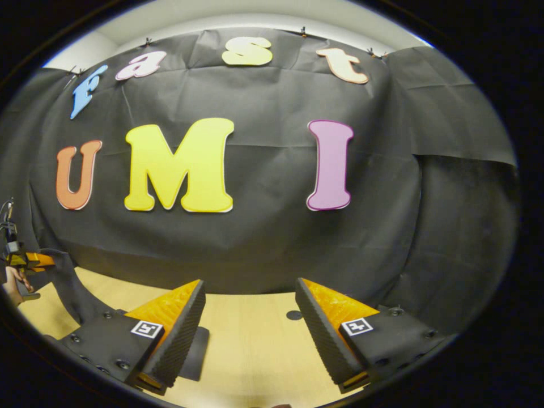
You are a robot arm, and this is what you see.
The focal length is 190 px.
how far away is point column 166, row 258 from the camera in this shot
Answer in centimetres. Number only.
54.8

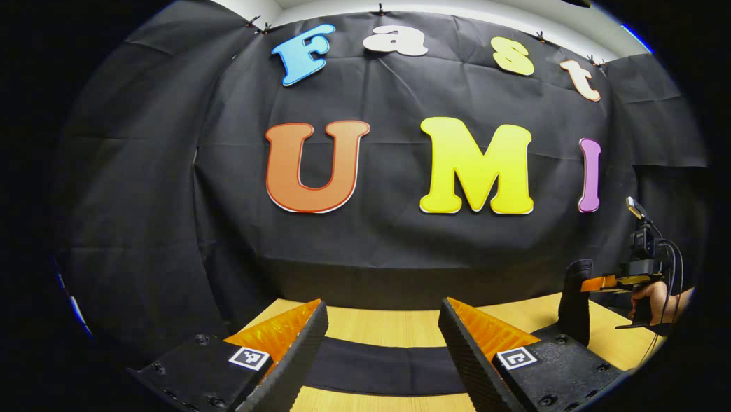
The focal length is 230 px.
how far away is point column 374, row 52 from the camera in this shot
Answer in centimetres. Number only.
50.5

